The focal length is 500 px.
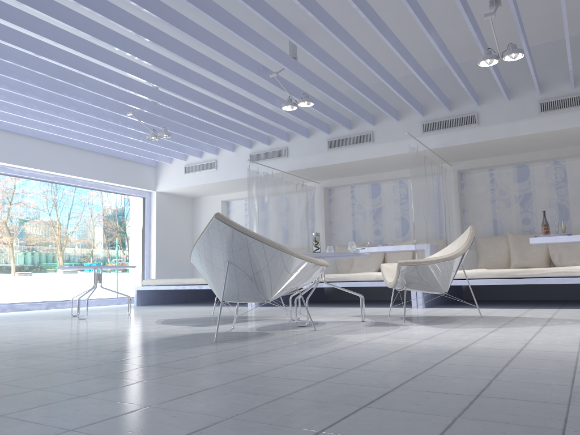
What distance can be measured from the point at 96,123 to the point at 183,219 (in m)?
3.20

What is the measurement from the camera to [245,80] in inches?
222

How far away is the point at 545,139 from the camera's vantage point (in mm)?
6255

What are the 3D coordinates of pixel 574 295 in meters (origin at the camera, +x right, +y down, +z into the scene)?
(3.66, 1.00, 6.46)

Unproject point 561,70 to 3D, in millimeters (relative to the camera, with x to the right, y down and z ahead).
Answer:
(3172, -1720, 5879)

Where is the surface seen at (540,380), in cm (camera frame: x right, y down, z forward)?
(81, 53, 163)

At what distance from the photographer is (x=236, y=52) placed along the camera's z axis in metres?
4.91

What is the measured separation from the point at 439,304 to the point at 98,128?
5.01 meters

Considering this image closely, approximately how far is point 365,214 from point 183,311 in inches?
140

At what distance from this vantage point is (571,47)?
230 inches

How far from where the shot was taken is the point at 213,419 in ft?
4.11

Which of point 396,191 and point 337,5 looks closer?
point 337,5

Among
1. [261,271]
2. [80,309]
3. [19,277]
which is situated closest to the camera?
[261,271]

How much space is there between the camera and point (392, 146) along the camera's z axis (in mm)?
6870

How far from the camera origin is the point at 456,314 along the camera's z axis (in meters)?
4.55

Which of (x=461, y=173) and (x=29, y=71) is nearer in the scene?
(x=29, y=71)

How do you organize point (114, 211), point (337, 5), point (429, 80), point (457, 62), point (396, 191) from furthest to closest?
1. point (114, 211)
2. point (396, 191)
3. point (457, 62)
4. point (429, 80)
5. point (337, 5)

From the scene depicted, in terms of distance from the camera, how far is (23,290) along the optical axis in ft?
28.5

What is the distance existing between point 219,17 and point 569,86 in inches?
164

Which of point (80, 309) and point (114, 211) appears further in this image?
point (114, 211)

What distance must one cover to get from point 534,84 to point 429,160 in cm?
146

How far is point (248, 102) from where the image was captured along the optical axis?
6.26 m

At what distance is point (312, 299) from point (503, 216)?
308 centimetres
